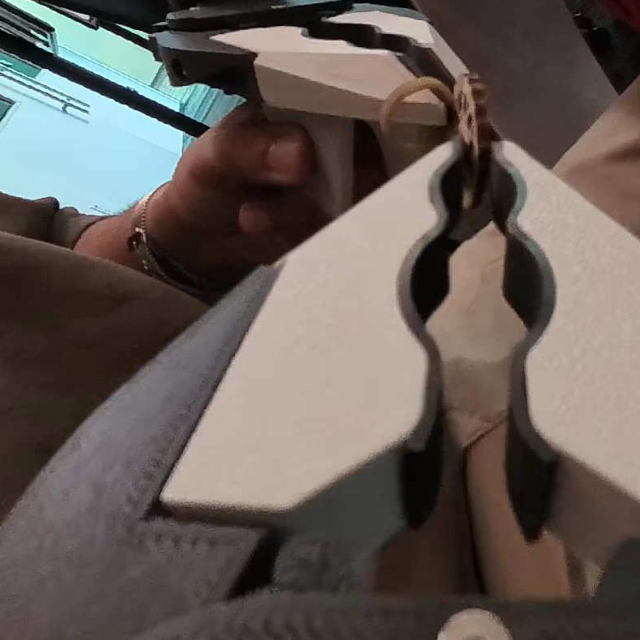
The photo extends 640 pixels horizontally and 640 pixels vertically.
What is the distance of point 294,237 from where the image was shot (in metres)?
0.265

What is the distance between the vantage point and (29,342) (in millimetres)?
291

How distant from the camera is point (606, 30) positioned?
123.0cm

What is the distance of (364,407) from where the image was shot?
7.8 cm

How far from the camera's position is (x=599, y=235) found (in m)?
0.093

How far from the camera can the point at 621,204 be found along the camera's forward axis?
31.3cm

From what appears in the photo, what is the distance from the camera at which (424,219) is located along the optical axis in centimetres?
10.4

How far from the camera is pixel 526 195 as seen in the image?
0.346 ft
